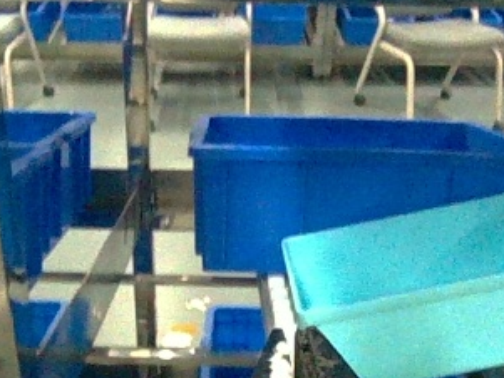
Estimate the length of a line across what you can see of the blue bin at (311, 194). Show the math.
True size ≈ 39.0 cm
Edge pixels: (196, 194), (493, 194)
Apparent size = 493 − 196 = 297 px
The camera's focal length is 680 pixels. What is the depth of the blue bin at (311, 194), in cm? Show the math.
Depth = focal length × true size ÷ apparent size = 680 × 39.0 ÷ 297 = 89.3 cm
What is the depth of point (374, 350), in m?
0.658
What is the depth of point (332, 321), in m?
0.648
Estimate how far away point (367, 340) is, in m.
0.655
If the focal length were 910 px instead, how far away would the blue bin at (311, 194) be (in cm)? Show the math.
Depth = focal length × true size ÷ apparent size = 910 × 39.0 ÷ 297 = 119.5 cm
